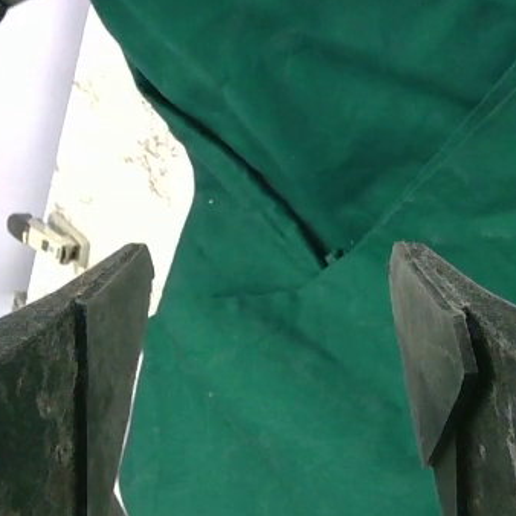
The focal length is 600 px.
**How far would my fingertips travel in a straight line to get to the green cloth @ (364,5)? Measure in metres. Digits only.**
0.133

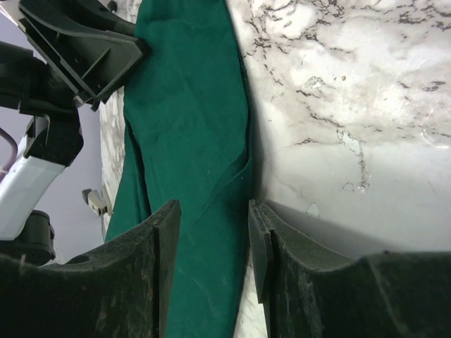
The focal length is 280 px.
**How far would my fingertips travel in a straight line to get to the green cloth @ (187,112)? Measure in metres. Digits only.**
0.097

